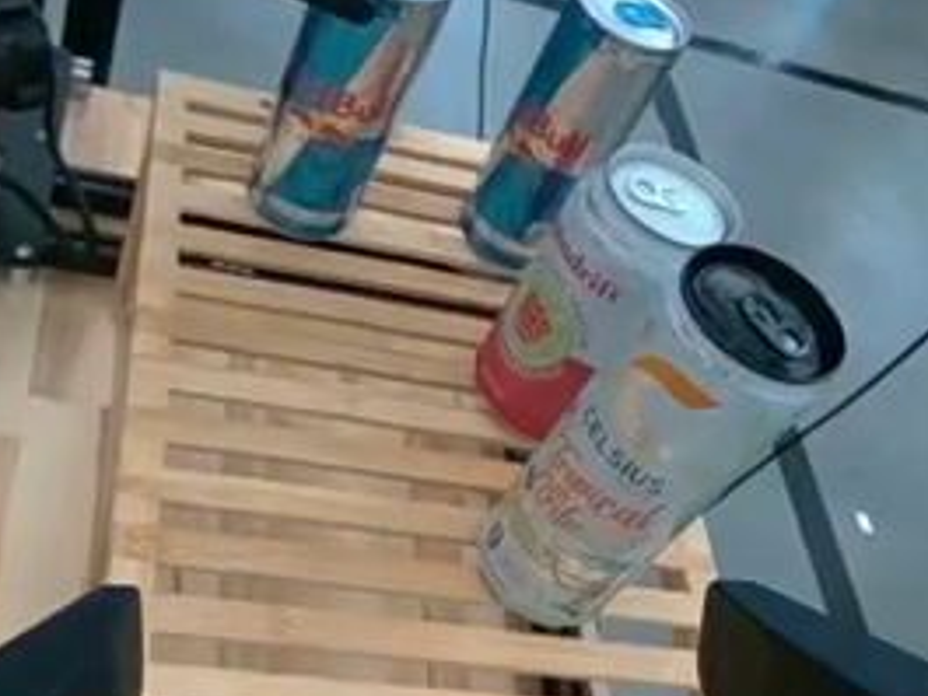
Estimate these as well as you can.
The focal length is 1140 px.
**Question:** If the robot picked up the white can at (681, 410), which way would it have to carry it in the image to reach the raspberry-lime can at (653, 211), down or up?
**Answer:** up

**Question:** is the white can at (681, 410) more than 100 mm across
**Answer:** no

